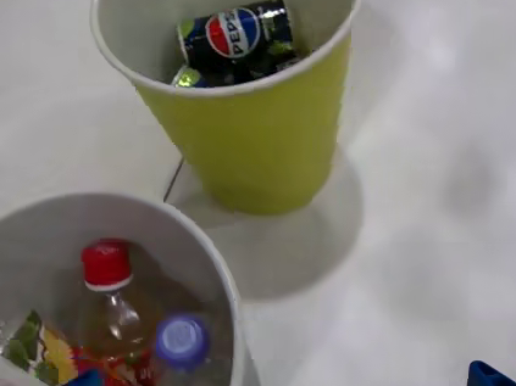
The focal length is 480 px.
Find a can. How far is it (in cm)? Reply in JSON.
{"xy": [255, 40], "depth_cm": 44.2}
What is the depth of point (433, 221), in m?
0.51
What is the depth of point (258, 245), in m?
0.52
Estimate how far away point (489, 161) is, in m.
0.53
